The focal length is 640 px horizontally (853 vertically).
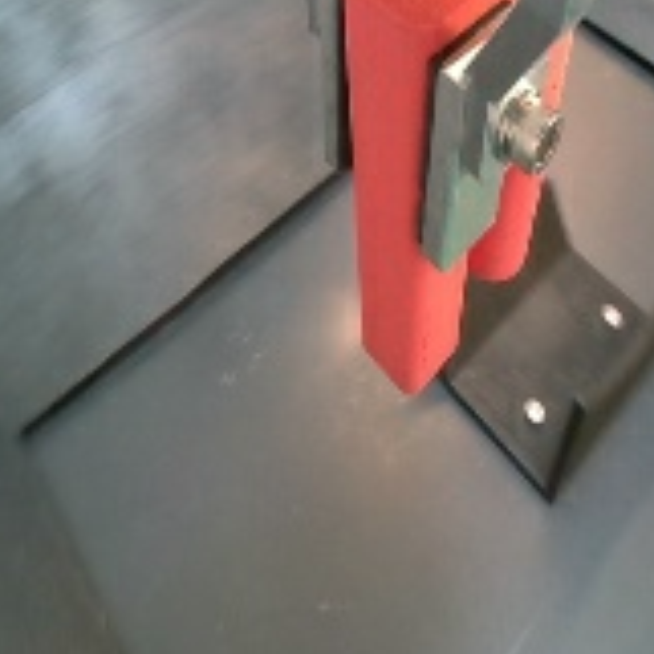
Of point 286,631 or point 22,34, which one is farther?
point 22,34

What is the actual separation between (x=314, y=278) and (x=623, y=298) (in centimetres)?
20.0

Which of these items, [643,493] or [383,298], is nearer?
[383,298]

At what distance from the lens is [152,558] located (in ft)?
1.13

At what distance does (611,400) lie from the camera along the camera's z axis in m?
0.32

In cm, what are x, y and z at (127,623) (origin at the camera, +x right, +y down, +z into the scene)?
(-10.1, 11.3, 33.1)

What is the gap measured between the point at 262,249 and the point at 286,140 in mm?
60

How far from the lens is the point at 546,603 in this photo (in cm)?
31.8

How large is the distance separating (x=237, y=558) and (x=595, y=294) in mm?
249

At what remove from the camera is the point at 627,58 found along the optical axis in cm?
51.3

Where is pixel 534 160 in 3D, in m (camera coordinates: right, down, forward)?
(0.037, -0.022, 0.110)

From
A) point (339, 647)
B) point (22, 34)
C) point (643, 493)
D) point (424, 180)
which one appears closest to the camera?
point (424, 180)

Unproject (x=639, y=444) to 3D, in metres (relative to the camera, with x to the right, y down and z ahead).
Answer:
(0.179, 0.051, 0.354)

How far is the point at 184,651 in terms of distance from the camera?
0.32 metres

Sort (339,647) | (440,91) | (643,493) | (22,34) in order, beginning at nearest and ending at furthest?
1. (440,91)
2. (339,647)
3. (643,493)
4. (22,34)

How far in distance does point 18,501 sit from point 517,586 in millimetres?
262

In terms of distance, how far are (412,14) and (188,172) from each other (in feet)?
1.05

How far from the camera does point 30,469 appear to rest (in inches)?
14.34

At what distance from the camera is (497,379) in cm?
37.3

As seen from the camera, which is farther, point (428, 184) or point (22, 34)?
point (22, 34)

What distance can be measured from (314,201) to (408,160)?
331 millimetres

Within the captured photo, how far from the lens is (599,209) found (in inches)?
17.27

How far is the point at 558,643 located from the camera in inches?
12.16
